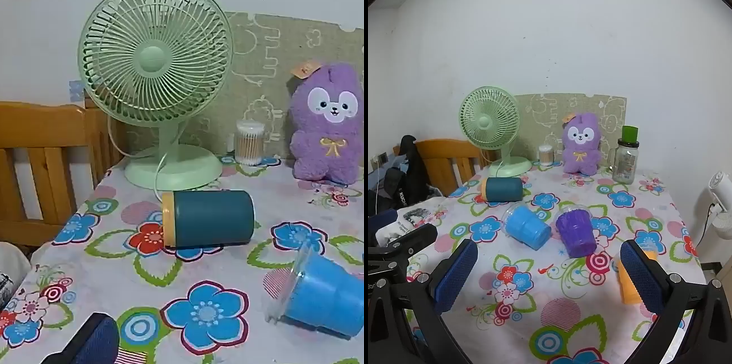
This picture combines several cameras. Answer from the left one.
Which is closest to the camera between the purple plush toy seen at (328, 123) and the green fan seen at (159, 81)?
green fan
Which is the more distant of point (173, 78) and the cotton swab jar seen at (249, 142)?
cotton swab jar seen at (249, 142)
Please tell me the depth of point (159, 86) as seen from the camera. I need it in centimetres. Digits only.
46.5
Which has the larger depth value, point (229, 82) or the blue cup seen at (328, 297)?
point (229, 82)
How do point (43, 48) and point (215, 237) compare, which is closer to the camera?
point (215, 237)
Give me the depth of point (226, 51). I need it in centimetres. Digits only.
46.3
